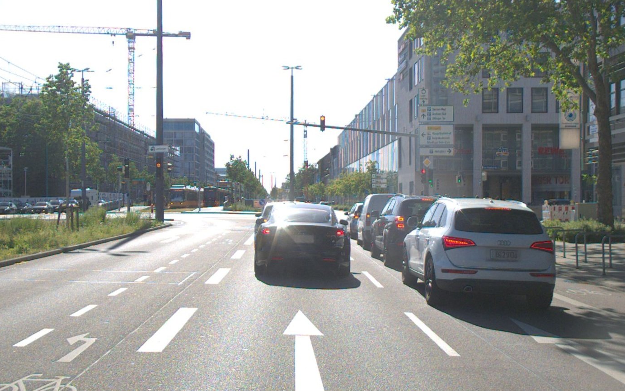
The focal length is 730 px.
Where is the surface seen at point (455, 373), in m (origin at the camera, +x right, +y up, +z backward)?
(1.28, -1.51, -6.51)

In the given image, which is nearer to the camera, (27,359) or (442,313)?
(27,359)

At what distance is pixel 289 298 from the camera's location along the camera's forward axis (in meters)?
11.3

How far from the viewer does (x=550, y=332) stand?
8.97m

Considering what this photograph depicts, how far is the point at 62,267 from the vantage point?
15.6m

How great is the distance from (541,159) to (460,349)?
250ft

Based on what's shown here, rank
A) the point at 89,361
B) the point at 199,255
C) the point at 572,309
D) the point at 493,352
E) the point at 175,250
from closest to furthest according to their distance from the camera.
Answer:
the point at 89,361, the point at 493,352, the point at 572,309, the point at 199,255, the point at 175,250

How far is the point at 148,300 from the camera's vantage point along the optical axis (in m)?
10.8

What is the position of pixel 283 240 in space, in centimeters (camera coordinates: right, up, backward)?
(-57, -84, -1447)

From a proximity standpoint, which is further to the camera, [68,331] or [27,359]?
[68,331]

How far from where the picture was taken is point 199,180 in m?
77.7

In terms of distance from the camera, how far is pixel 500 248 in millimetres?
10706

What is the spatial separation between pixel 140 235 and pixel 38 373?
74.8 ft

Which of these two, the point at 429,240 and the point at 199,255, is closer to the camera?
the point at 429,240

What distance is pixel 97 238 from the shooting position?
24.1 metres

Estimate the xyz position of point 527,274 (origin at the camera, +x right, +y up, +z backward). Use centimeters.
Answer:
(311, -109, -1057)

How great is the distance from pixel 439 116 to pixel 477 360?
36.1m

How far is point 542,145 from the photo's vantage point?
79905 millimetres

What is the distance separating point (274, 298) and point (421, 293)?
2.69 meters

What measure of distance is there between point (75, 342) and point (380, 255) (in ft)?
45.0

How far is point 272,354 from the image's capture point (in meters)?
7.18

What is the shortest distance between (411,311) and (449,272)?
913mm

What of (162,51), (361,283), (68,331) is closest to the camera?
(68,331)
